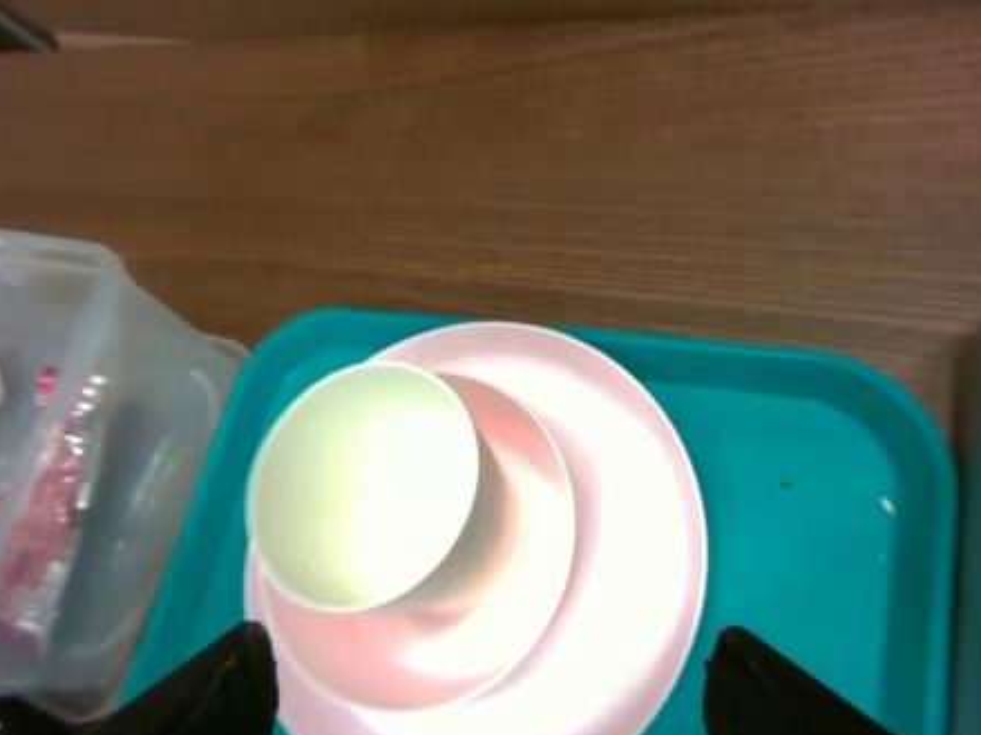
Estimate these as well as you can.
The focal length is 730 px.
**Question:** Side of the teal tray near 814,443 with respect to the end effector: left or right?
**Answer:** right

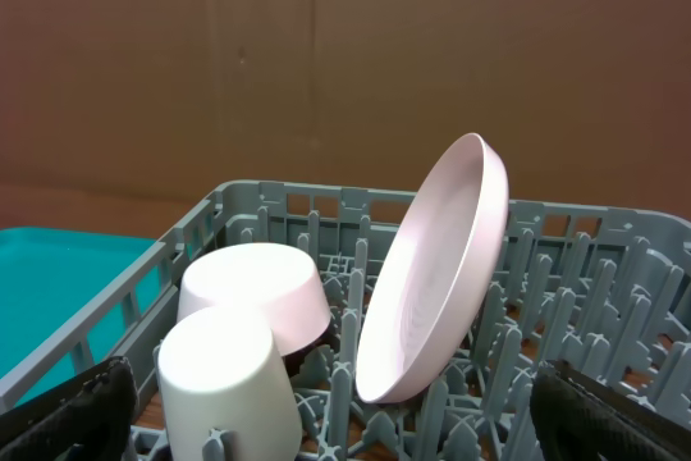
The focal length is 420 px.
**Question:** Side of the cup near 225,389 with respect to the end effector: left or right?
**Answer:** left

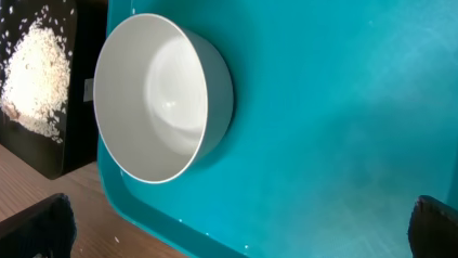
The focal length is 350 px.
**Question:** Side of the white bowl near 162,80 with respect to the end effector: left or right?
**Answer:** left

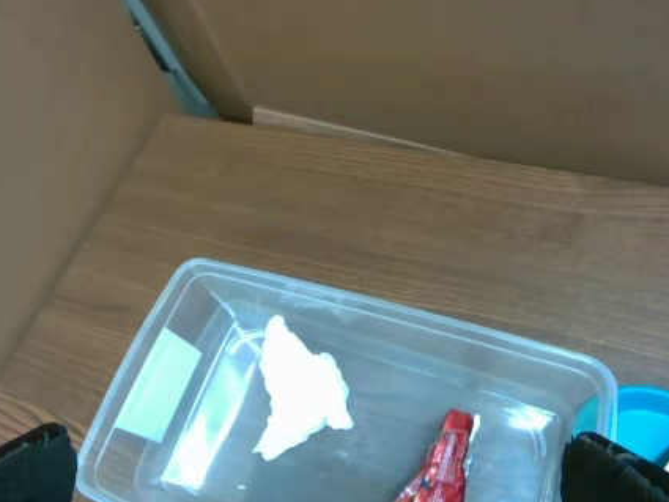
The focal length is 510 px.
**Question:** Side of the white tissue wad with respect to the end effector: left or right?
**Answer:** left

